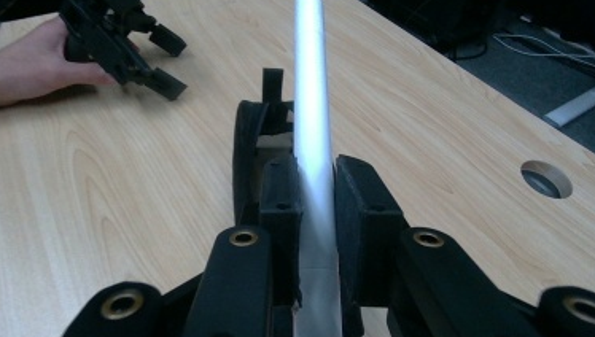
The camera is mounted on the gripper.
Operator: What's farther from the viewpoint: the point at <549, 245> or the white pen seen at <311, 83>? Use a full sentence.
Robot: Of the point at <549, 245> and the white pen seen at <311, 83>, the camera is farther from the point at <549, 245>.
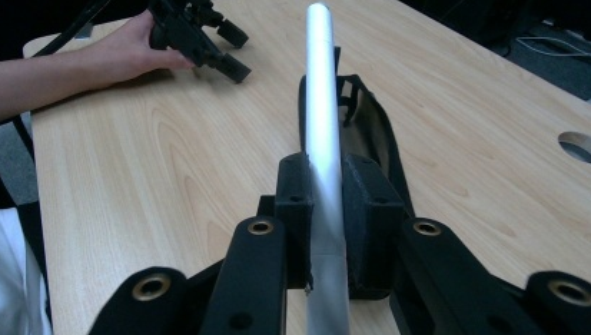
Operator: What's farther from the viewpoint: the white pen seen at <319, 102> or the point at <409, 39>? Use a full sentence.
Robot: Of the white pen seen at <319, 102> and the point at <409, 39>, the camera is farther from the point at <409, 39>.
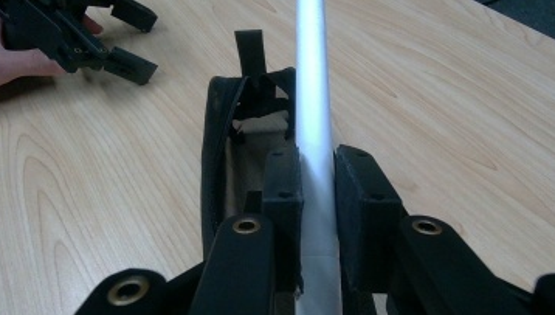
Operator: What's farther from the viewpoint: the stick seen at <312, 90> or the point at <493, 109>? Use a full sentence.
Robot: Of the stick seen at <312, 90> and the point at <493, 109>, the camera is farther from the point at <493, 109>.
